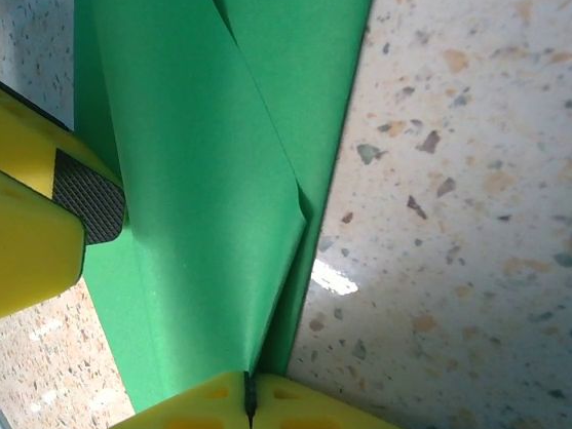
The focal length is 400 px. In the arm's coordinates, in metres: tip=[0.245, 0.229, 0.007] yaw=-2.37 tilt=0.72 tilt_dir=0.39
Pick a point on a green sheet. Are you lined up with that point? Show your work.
Green sheet: pixel (215, 98)
Where the gripper would land if it went straight down: (259, 389)
Error right in the picture ≈ -0.007 m
Error up in the picture ≈ 0.066 m
Picture right, in the arm's axes = (cos(yaw), sin(yaw)) = (cos(-2.37), sin(-2.37)) = (-0.717, -0.697)
Picture up, in the arm's axes = (-sin(yaw), cos(yaw)) = (0.697, -0.717)
Move = error right × picture right + error up × picture up = -0.007 × (-0.717, -0.697) + 0.066 × (0.697, -0.717) = (0.051, -0.042) m
Target = tip + move = (0.245, 0.229) + (0.051, -0.042) = (0.296, 0.187) m
Length of the move = √(0.051² + (-0.042)²) = 0.066 m
Lined up (within 0.02 m)? 0.066 ≥ 0.02, so no
